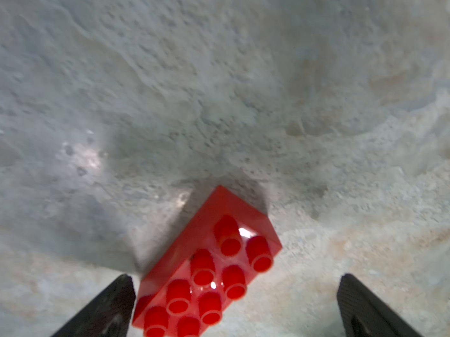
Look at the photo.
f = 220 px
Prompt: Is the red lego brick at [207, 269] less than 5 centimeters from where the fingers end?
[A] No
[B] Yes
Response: [B]

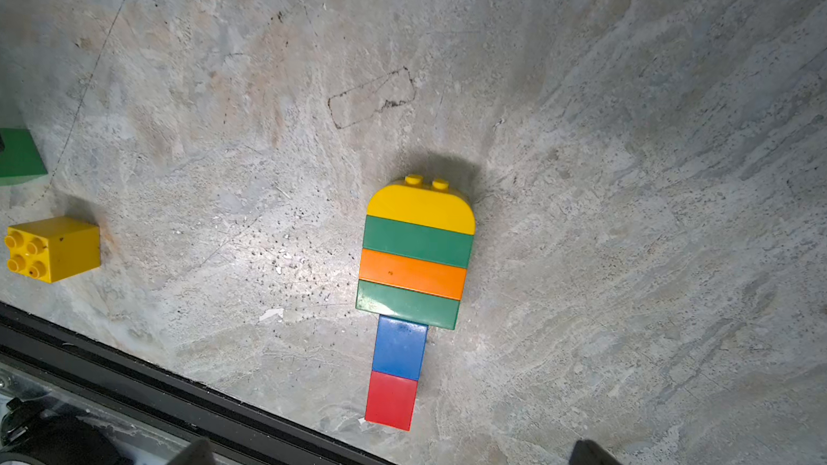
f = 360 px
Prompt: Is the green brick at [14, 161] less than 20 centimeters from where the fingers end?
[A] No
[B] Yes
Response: [A]

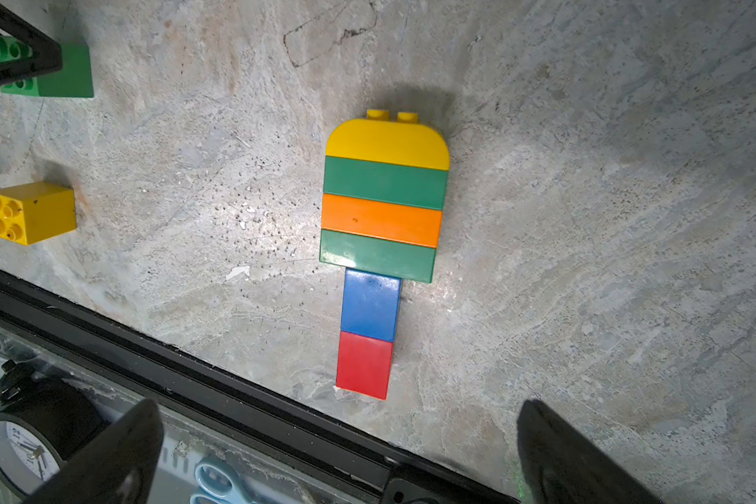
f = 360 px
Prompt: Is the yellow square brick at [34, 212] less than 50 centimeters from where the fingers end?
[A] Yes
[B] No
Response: [A]

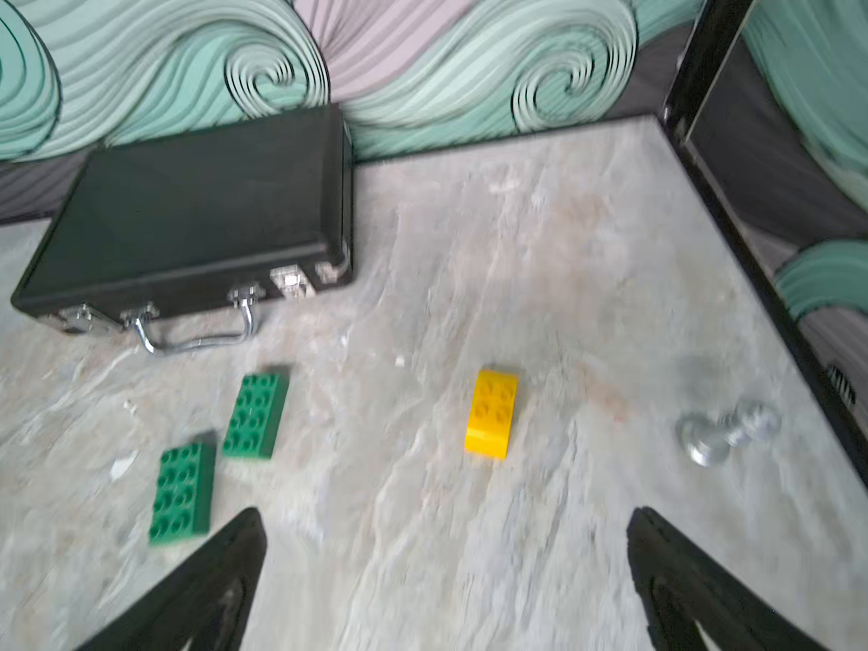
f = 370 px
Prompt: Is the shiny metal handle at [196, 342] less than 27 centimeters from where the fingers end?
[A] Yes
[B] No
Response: [B]

